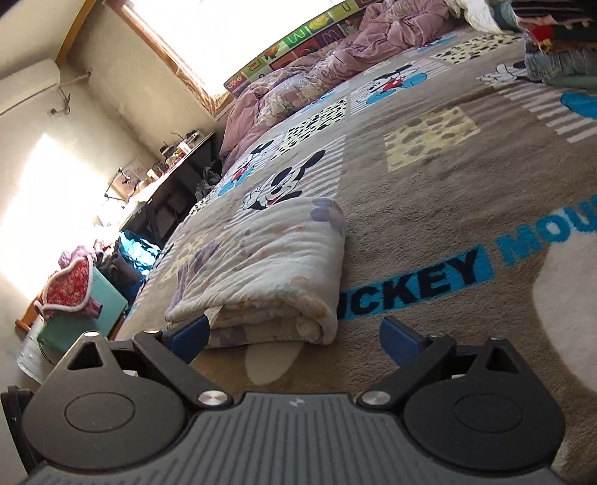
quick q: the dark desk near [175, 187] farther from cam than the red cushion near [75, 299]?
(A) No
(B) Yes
(B) Yes
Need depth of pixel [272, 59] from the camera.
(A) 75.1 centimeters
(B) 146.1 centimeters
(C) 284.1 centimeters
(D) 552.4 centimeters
(B) 146.1 centimeters
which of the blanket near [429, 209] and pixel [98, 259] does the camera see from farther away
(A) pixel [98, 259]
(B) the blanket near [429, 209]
(A) pixel [98, 259]
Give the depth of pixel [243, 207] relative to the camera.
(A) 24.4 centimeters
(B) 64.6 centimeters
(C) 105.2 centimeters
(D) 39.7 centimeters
(B) 64.6 centimeters
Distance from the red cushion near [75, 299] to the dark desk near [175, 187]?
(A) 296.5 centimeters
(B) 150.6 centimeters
(B) 150.6 centimeters
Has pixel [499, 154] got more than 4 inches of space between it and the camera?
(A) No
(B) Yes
(B) Yes
